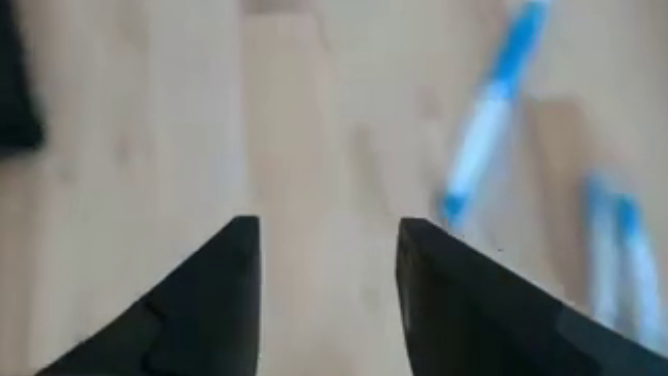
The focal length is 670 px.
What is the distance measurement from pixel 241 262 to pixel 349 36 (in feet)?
0.82

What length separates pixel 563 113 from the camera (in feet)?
1.05

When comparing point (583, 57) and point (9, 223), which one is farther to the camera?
point (583, 57)

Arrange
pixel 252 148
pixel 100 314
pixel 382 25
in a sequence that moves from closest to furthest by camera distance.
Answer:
pixel 100 314 → pixel 252 148 → pixel 382 25

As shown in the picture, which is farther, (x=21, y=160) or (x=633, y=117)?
(x=633, y=117)

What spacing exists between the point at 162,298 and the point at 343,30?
0.27 m

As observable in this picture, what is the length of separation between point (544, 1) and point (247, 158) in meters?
0.17

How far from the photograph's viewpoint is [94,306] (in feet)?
0.90

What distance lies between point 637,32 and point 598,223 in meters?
0.10

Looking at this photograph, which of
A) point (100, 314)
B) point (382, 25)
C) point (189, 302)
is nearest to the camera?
point (189, 302)

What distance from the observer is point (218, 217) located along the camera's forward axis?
0.952 ft

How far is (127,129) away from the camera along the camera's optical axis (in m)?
0.30

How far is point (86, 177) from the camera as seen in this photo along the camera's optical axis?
290 mm

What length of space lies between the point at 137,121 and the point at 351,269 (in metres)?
0.12

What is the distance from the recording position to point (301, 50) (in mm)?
318

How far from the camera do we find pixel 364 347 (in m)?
0.28

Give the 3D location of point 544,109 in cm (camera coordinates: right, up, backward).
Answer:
(9.6, 3.7, -31.9)

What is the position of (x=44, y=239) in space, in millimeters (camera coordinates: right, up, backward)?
(-124, -22, -280)

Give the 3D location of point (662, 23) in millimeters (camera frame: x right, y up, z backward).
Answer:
(159, 81, -339)

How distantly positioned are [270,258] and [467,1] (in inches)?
6.32

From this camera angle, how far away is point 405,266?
0.10 metres

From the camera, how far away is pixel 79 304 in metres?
0.27

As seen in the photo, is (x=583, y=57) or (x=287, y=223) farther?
(x=583, y=57)
